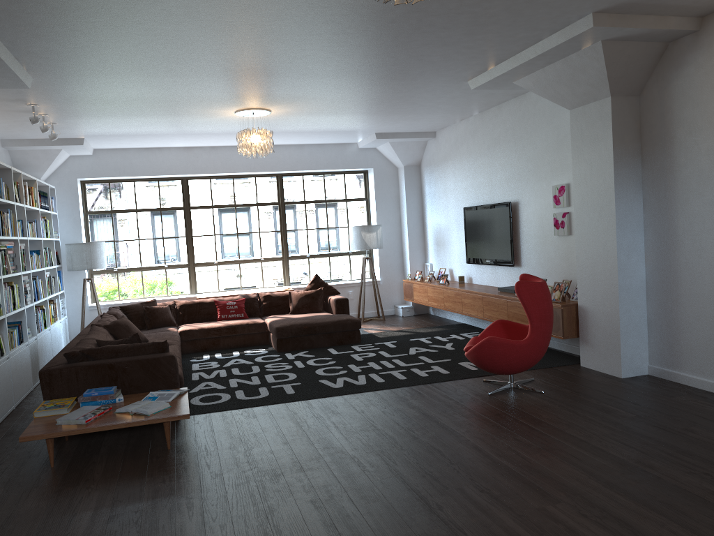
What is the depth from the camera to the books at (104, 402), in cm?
490.0
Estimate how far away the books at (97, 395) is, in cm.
490.1
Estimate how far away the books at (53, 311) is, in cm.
853.6
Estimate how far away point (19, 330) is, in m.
6.589
